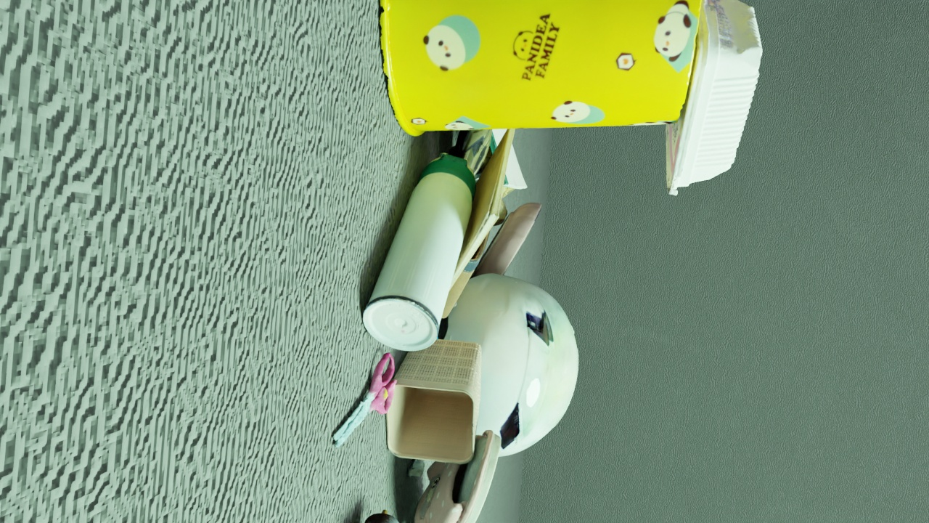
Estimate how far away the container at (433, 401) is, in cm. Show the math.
Opposite edges: (439, 339), (439, 462)
Physical size parallel to the image plane ≈ 13.1 cm
Size in pixels = 462 - 339 = 123 px
Focal length ≈ 670 px
Depth = focal length × physical size / size in pixels = 670 × 13.1 / 123 = 71.4 cm
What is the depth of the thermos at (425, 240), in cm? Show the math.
Opposite edges: (465, 159), (389, 346)
Physical size parallel to the image plane ≈ 19.6 cm
Size in pixels = √((465 - 389)² + (346 - 159)²) = 202 px
Depth = focal length × physical size / size in pixels = 670 × 19.6 / 202 = 65.0 cm
